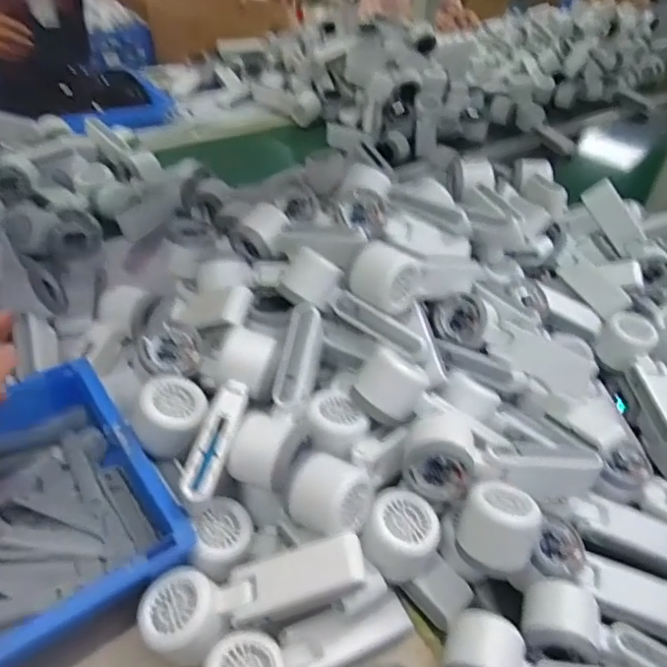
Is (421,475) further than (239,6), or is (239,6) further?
(239,6)

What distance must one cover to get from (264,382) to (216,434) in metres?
0.067

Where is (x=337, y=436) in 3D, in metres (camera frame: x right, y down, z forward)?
(0.004, 0.089, 0.483)

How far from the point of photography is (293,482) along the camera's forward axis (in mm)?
443

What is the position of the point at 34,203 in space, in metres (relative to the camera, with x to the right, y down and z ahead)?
(-0.455, -0.199, 0.894)

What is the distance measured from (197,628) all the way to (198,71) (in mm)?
1287

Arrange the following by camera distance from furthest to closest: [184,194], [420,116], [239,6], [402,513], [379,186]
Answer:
[239,6], [420,116], [184,194], [379,186], [402,513]

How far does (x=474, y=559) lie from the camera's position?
44.2cm

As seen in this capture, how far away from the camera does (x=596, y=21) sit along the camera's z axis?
1627 millimetres

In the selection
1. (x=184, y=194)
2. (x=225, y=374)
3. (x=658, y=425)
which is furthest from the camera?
(x=184, y=194)

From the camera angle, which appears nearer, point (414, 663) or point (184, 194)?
point (414, 663)

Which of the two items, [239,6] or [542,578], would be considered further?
[239,6]

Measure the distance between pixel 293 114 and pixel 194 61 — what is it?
0.369 meters

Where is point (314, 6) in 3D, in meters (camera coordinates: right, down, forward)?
(-0.042, -0.758, 1.337)

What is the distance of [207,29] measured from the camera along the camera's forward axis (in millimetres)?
2041

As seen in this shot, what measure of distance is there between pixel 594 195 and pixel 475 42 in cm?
120.3

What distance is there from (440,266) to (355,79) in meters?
0.799

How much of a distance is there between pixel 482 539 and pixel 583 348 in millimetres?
325

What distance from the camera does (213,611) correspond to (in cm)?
41.7

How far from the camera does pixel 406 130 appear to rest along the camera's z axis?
120.6 cm

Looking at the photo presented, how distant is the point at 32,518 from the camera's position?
455 millimetres

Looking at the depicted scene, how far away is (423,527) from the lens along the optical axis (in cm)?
44.0

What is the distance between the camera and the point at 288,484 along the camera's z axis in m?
0.445
